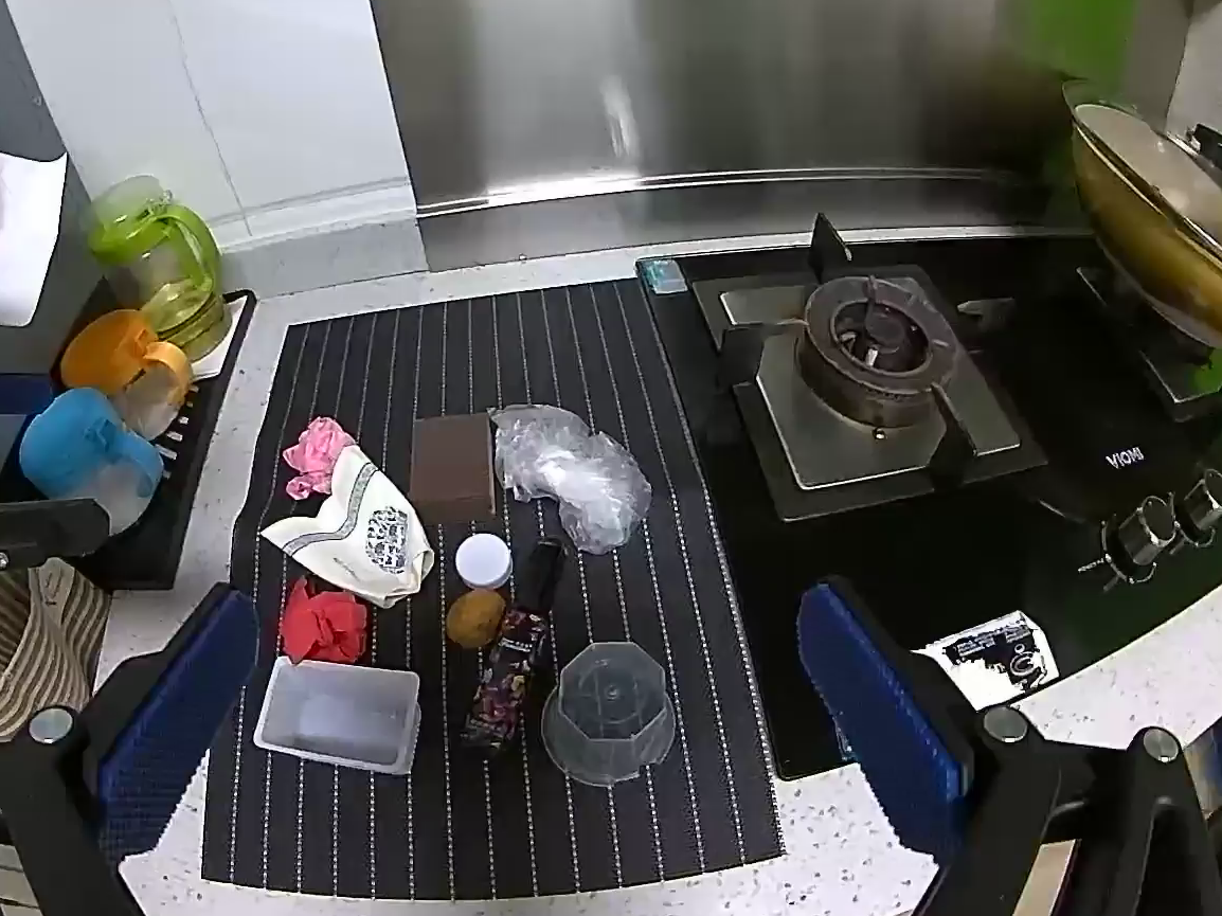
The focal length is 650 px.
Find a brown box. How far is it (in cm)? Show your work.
Location: (449, 448)
Edge pixels: (410, 473), (493, 466)
Size in pixels = √((493 − 410)² + (473 − 466)²) = 83 px
True size ≈ 5.0 cm
Distance from the camera = focal length × true size ÷ size in pixels = 650 × 5.0 ÷ 83 = 39.2 cm
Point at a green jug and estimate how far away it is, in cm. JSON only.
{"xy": [155, 247], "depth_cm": 44.3}
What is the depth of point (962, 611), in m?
0.302
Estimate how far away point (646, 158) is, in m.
0.509
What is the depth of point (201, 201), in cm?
50.3
